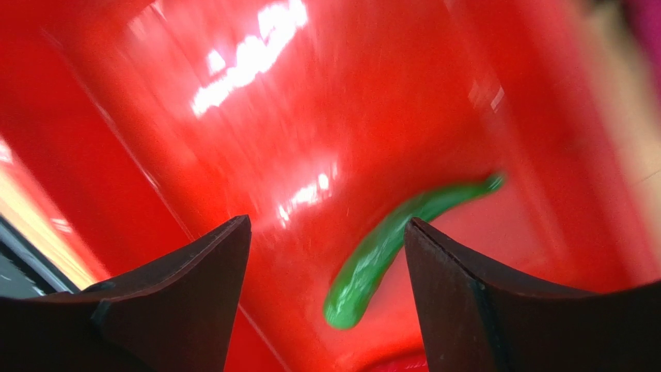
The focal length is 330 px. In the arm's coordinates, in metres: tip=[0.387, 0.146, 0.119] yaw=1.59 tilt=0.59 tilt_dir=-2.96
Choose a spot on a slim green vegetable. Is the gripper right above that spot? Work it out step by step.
Slim green vegetable: pixel (384, 248)
Where the gripper would land: (341, 169)
Error right in the image ~ 0.031 m
Error up in the image ~ -0.048 m
Image right, in the arm's axes = (cos(yaw), sin(yaw)) = (cos(1.59), sin(1.59)) = (-0.019, 1.000)
Image up, in the arm's axes = (-sin(yaw), cos(yaw)) = (-1.000, -0.019)
Move = error right * image right + error up * image up = 0.031 * (-0.019, 1.000) + (-0.048) * (-1.000, -0.019) = (0.047, 0.032) m
Target = tip + move = (0.387, 0.146) + (0.047, 0.032) = (0.434, 0.178) m
Distance to move = sqrt(0.047**2 + 0.032**2) = 0.057 m
Lined up (within 0.02 m)? 0.057 >= 0.02, so no
